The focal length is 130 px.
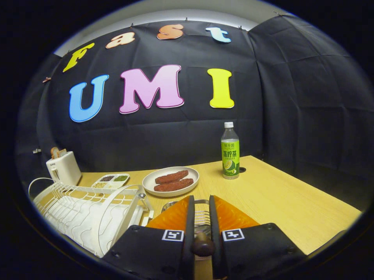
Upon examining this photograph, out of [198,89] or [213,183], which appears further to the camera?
[198,89]

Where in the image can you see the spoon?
(202, 245)

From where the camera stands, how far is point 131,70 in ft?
1.933

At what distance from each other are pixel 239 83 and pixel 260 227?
2.725 feet

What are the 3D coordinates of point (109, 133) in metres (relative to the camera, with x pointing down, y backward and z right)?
(-0.045, -0.618, -0.433)

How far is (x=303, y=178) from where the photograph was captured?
477 millimetres

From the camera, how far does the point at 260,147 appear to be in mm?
759

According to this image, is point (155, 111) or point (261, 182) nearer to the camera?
point (261, 182)

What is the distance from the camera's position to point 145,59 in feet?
1.942

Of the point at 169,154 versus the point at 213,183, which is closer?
the point at 213,183

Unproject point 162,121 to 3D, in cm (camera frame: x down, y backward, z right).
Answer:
(-11.0, -64.9, -13.0)

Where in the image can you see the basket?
[169, 205]

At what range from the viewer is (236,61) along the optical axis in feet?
2.148

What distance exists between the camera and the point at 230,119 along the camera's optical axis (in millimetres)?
698

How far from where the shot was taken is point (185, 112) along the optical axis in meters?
0.658

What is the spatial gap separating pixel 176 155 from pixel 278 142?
0.639 m

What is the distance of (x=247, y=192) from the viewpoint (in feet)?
0.962

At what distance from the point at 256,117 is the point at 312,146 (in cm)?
41.9

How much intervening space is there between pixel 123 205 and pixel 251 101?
0.870m
